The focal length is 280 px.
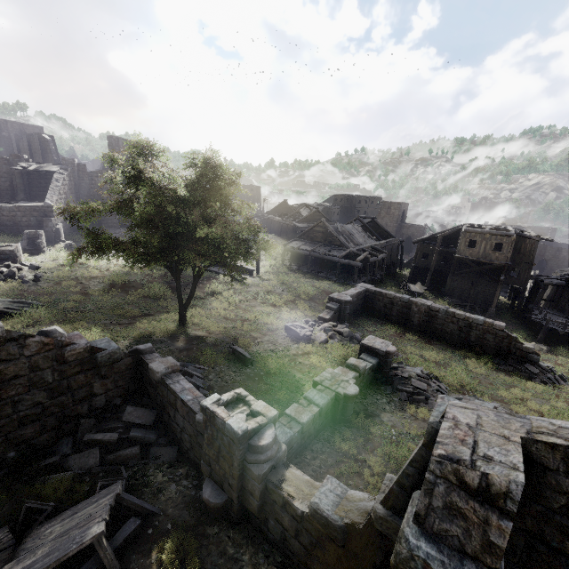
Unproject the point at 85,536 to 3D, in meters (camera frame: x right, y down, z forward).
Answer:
(-3.68, 4.67, 5.27)

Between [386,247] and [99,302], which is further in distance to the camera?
[386,247]

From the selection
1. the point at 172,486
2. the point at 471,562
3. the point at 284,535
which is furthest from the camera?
the point at 172,486

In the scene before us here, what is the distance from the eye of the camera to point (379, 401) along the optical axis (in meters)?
13.1

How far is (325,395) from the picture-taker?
10.5 meters

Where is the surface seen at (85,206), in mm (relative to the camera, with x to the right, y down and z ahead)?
(-9020, -3531, 12914)

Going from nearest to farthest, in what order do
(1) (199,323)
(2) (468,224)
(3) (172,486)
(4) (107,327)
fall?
(3) (172,486) → (4) (107,327) → (1) (199,323) → (2) (468,224)

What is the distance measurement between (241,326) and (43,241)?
20363 mm

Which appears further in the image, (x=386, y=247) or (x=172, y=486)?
(x=386, y=247)

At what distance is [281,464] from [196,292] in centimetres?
1701

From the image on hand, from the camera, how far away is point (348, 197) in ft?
255

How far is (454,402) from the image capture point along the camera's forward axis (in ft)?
13.3

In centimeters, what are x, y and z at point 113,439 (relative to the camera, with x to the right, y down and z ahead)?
(-494, 448, 821)

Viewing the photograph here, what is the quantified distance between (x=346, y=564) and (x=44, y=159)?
54.8 metres

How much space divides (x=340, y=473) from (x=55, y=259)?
2469 cm

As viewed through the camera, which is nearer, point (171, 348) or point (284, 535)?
point (284, 535)

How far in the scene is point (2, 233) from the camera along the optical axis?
88.9 ft

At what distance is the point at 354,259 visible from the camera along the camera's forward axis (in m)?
35.5

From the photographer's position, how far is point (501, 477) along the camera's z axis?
2.65m

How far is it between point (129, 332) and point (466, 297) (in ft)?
117

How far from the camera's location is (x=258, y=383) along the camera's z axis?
506 inches

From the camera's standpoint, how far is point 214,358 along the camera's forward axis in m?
13.8

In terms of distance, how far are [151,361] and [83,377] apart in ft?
6.04
